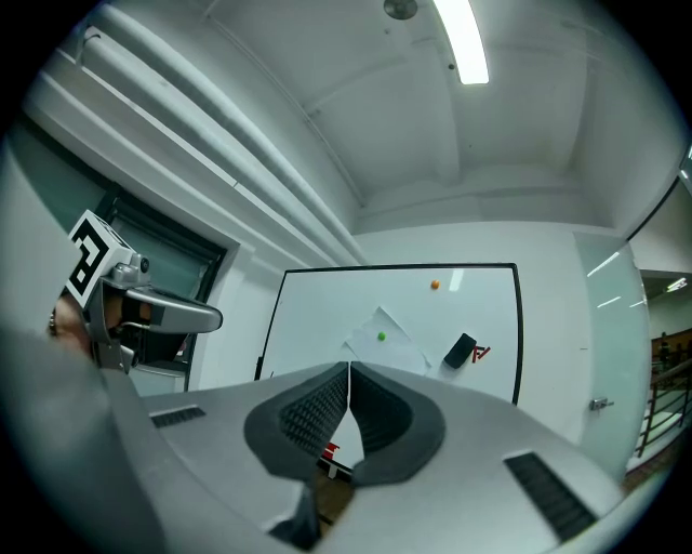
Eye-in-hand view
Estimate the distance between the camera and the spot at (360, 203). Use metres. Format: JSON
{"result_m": 2.19}

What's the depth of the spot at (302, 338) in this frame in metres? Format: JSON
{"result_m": 0.77}

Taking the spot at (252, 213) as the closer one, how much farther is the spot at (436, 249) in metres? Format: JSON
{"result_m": 0.42}

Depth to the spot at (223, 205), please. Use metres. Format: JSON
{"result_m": 0.82}

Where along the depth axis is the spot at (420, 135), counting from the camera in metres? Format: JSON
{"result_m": 1.35}

